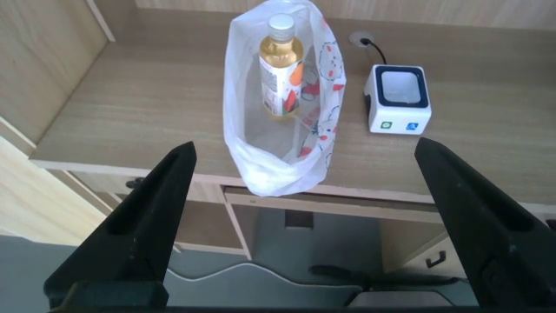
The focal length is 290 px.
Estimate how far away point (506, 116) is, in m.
0.528
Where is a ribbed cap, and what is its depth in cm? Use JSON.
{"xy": [281, 22], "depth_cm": 38.3}
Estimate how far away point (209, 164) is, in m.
0.463
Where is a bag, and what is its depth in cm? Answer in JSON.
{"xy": [292, 168], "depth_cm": 37.4}
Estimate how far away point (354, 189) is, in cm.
44.4
